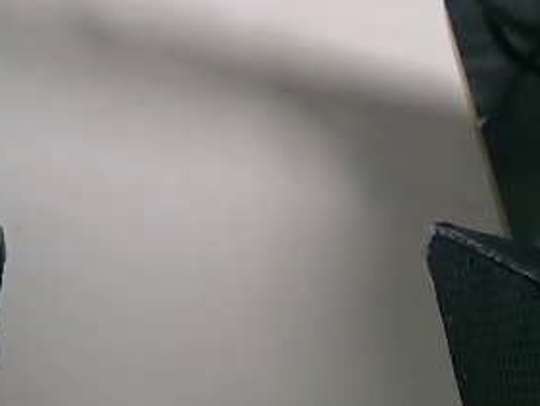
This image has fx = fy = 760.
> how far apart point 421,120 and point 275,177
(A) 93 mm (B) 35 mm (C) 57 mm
(A)
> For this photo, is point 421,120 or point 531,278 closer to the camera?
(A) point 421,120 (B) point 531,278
(B)
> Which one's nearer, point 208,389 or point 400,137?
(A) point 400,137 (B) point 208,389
(B)
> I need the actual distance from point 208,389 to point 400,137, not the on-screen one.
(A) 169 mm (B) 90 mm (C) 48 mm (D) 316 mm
(A)
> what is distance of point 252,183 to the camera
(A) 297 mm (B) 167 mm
(A)
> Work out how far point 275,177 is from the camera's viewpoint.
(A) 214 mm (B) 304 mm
(B)
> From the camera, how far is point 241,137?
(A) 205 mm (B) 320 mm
(B)
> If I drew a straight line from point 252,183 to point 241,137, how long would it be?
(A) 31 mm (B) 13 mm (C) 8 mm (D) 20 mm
(A)
